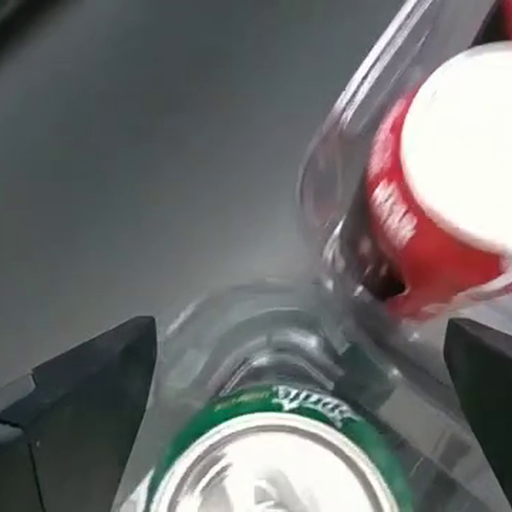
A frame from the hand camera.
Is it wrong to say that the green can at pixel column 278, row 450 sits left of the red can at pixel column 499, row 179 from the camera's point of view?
no
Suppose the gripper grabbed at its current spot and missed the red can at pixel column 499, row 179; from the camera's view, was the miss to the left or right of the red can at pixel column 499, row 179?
left
